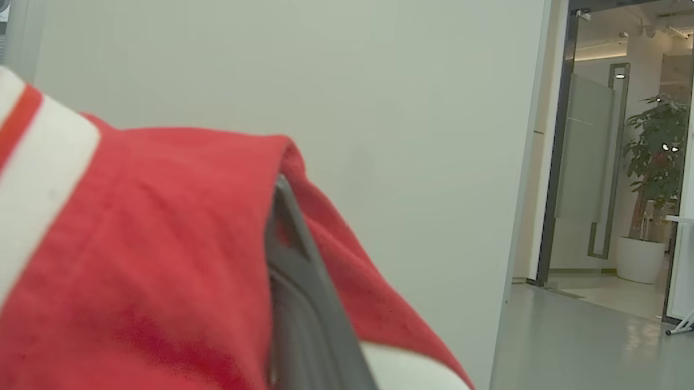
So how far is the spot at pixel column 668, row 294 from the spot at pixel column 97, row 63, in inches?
Approximately 156 inches.
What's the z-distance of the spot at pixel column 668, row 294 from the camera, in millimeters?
The spot at pixel column 668, row 294 sits about 3649 millimeters away.
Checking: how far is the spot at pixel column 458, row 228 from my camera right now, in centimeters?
The depth is 100 centimeters.
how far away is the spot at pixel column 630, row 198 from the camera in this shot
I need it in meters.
Around 4.58 meters.
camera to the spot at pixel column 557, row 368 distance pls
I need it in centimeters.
Depth: 249 centimeters.
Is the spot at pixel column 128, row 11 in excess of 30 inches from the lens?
No
